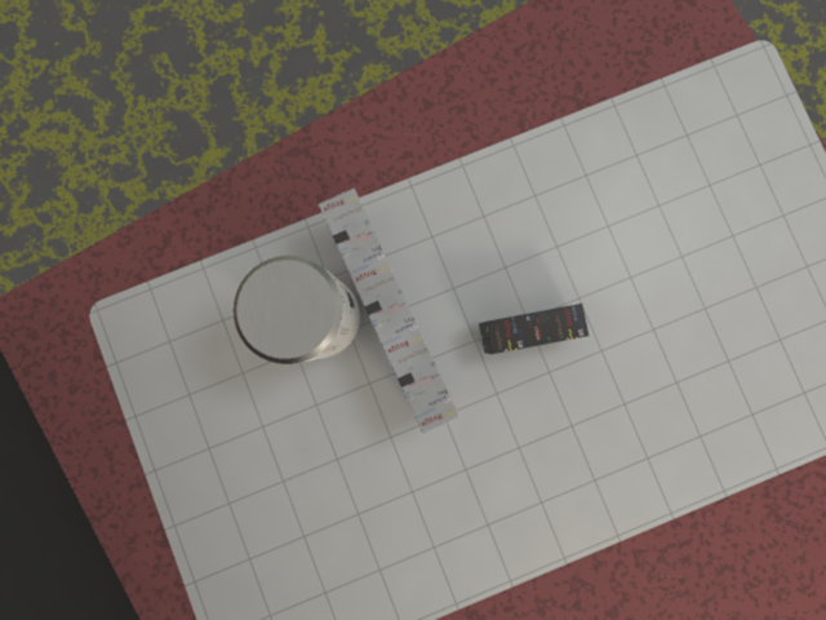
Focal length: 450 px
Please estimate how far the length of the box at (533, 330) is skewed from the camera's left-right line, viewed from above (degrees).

11

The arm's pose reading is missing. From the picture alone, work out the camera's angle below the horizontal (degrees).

86

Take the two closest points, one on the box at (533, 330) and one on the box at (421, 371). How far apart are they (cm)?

5

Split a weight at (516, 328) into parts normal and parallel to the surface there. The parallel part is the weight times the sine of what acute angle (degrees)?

0

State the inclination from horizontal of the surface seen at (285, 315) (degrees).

0

